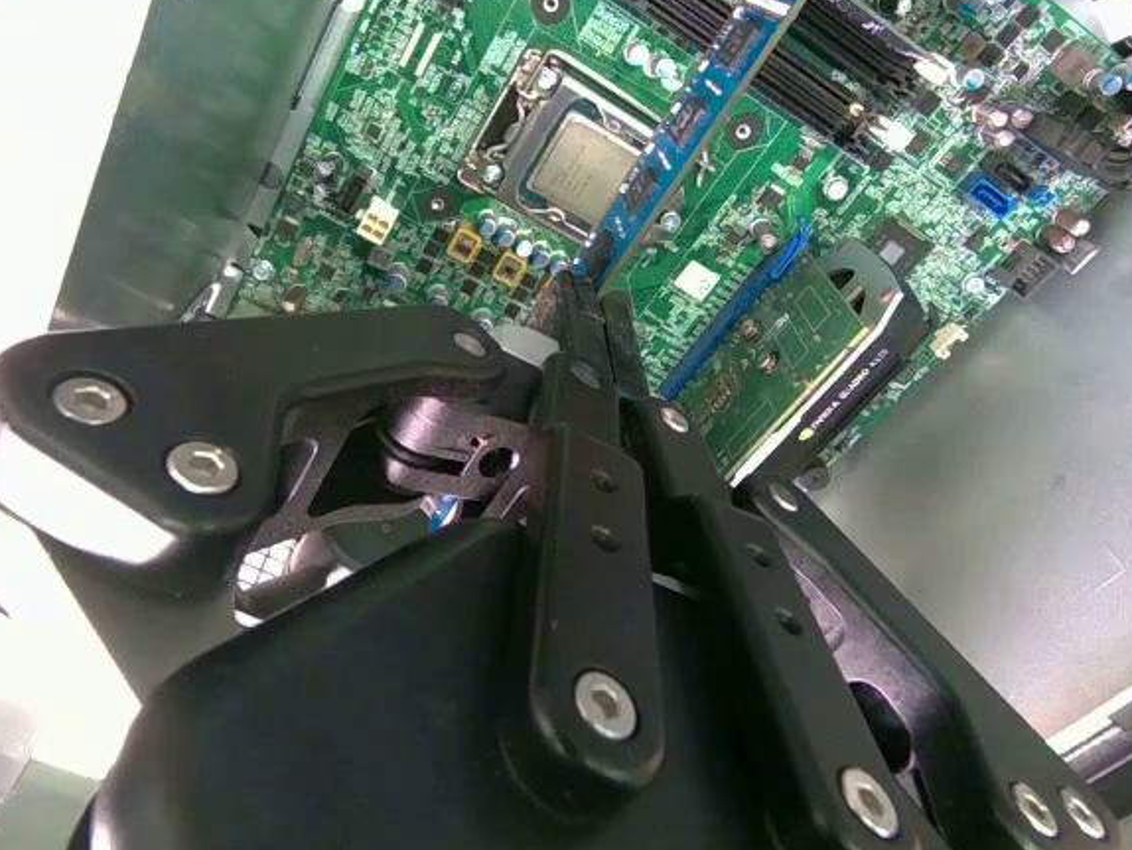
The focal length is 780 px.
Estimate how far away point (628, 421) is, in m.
0.132
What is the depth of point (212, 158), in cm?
19.6
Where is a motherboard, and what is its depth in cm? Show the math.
Position in the image: (878, 184)
Opposite edges: (349, 45), (1052, 277)
Size in pixels = sqrt((1052 - 349)^2 + (277 - 45)^2) = 740 px
Real size ≈ 25.2 cm
Distance from the camera = focal length * real size / size in pixels = 780 * 25.2 / 740 = 26.6 cm
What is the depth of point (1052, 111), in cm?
24.9
